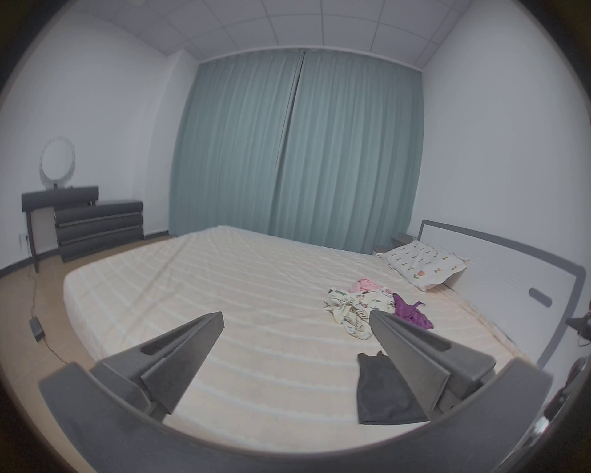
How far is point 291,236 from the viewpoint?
1.863 metres

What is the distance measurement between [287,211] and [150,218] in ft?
6.508

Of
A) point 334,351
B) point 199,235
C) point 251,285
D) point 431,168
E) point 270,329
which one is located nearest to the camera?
point 334,351

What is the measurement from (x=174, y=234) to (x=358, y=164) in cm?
272.5

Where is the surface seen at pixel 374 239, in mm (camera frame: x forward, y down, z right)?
(1784, 35, 948)

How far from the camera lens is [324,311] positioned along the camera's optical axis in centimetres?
57.4

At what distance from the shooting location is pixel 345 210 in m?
1.710

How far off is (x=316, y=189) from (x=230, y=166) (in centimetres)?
109.0

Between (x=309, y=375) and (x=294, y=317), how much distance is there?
0.715 ft

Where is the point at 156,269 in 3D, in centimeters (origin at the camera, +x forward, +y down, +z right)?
(57.4, 14.7, -62.5)

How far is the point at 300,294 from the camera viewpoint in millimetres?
666

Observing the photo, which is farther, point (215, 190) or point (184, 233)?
point (184, 233)

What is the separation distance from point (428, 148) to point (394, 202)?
0.735 metres

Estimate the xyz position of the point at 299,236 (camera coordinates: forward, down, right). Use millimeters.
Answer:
(1850, 2, 57)

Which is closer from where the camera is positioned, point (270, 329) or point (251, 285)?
point (270, 329)

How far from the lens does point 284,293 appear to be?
0.656m

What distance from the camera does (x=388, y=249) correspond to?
1.670 meters

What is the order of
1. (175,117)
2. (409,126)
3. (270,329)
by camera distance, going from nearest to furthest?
1. (270,329)
2. (409,126)
3. (175,117)

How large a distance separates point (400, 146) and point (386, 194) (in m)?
0.599

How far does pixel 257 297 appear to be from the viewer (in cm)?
59.3

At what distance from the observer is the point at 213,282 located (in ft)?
2.035

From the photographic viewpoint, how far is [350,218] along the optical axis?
1.721 metres
